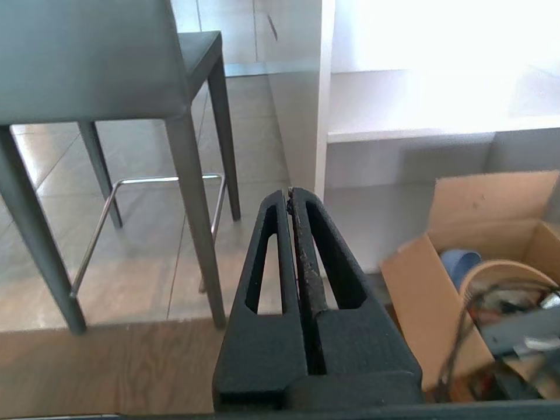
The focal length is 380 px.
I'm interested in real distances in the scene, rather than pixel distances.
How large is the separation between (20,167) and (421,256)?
2.535 ft

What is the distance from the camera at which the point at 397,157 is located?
1.070 metres

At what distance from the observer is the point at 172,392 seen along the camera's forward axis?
0.755m

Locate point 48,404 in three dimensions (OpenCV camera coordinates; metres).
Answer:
(-0.476, 0.399, 0.735)

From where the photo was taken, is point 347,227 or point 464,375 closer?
point 464,375

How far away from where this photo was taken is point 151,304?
0.937m

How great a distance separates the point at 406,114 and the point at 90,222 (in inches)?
40.35

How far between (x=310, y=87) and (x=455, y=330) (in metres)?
0.477

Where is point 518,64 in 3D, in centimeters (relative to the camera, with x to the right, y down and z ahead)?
(55.7, -34.1, 90.2)

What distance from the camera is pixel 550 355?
1.541 ft

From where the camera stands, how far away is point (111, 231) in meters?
1.167

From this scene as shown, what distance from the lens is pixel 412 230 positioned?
3.090 ft

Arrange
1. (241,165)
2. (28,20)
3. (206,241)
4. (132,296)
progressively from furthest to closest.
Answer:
(241,165) → (132,296) → (206,241) → (28,20)

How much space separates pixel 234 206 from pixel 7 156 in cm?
63.7

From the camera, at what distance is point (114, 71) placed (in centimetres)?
52.7

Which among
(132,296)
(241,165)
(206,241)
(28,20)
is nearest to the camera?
(28,20)

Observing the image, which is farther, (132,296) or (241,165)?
(241,165)

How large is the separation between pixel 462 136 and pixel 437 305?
0.570 meters

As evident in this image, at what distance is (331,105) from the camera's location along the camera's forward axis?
751 millimetres

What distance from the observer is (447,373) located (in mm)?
584

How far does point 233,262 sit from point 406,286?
19.08 inches

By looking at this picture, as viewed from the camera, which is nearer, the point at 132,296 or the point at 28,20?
the point at 28,20

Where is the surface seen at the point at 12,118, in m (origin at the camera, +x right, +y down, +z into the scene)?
(-0.422, -0.144, 0.564)
